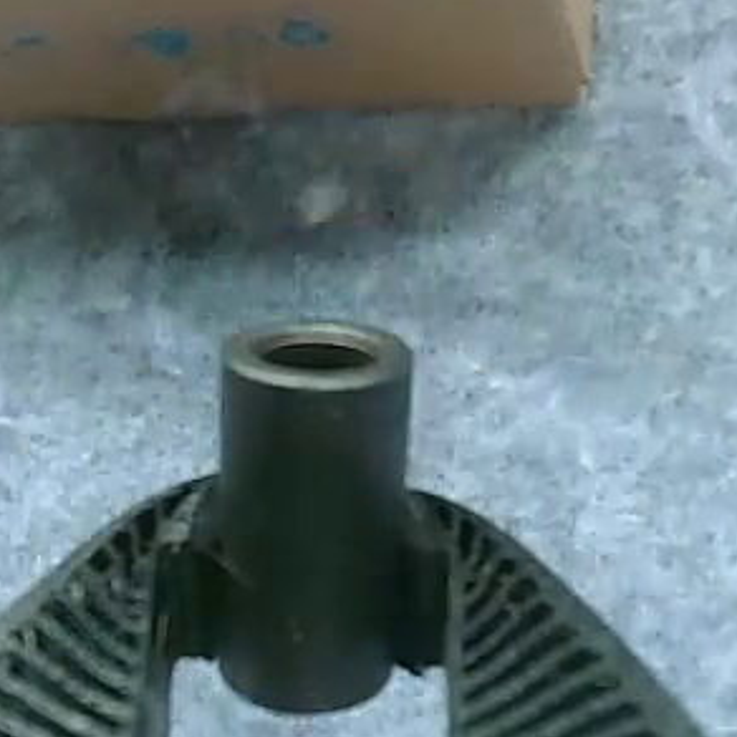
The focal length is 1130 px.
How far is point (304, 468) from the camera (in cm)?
10.3
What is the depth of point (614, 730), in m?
0.09
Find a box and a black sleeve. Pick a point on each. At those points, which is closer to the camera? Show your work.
Box: pixel (127, 6), depth ≈ 16.3 cm
Black sleeve: pixel (311, 495), depth ≈ 10.3 cm
Comparison: 10.3 < 16.3
Closer to the camera: black sleeve
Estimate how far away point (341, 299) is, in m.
0.18
